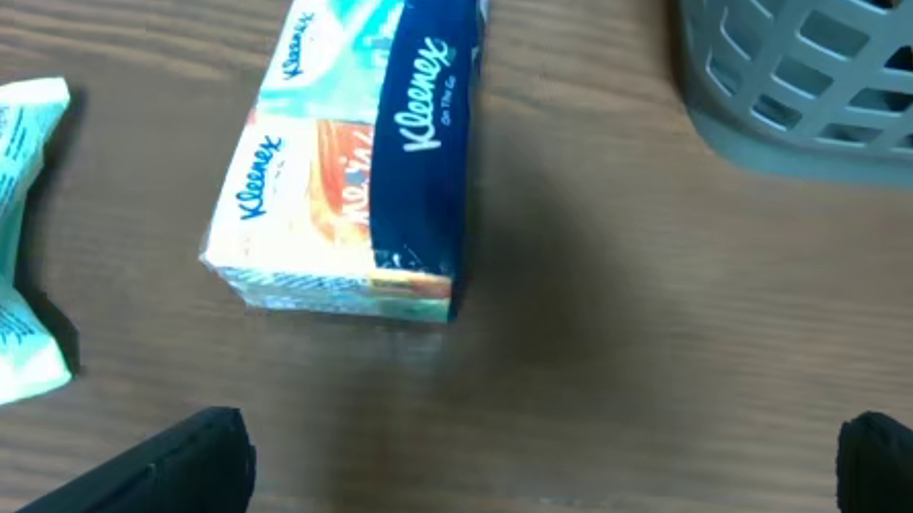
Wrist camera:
Query: How far to the left or right of where the gripper is pointing is the Kleenex tissue pack at (337, 222)? In mm, please. A rough figure will do.
Result: Left by 62 mm.
Query: How far forward of the tool tip is the Kleenex tissue pack at (337, 222), along the tool axis? In mm, please. A rough figure will do.
Result: 109 mm.
